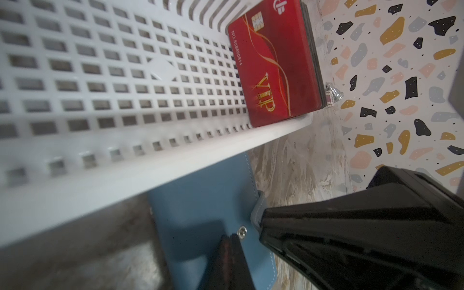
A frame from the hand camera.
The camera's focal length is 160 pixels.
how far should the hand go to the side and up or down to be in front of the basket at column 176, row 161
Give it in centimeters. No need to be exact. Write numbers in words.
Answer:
Left by two centimetres; up by six centimetres.
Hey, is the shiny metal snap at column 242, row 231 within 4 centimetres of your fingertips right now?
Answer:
Yes.
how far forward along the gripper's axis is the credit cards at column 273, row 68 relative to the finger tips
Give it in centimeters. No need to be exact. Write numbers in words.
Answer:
Eight centimetres.
